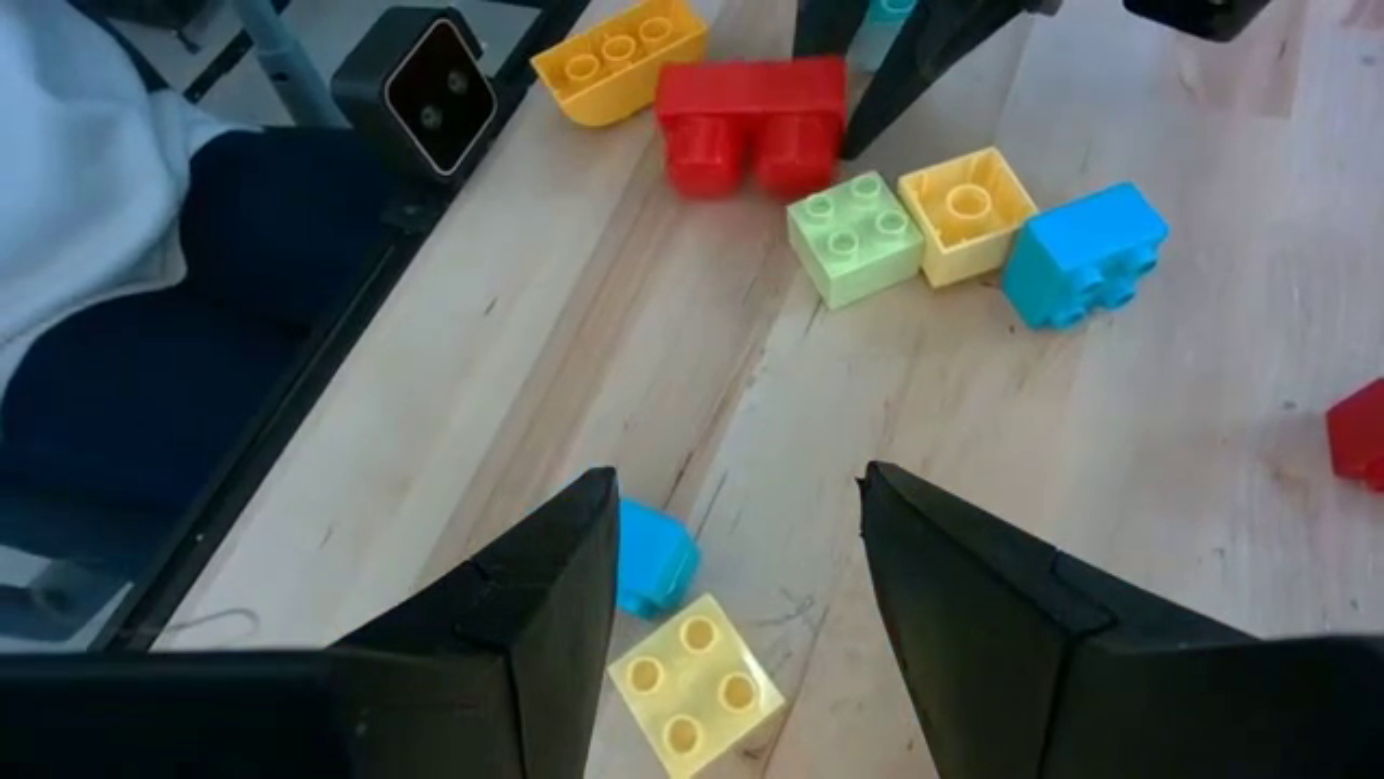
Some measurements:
After a 180-degree roll of the camera about its lens axis, is the blue block located at (x=1084, y=256) pictured to the left or right of the red block located at (x=747, y=111)?

left

Once the picture is given a quarter turn to the right, is the blue block located at (x=1084, y=256) positioned higher or lower than the red block located at (x=747, y=111)?

lower

In image coordinates where y increases downward, which object has the smaller y value: the blue block located at (x=1084, y=256) or the yellow block located at (x=695, y=684)?

the blue block

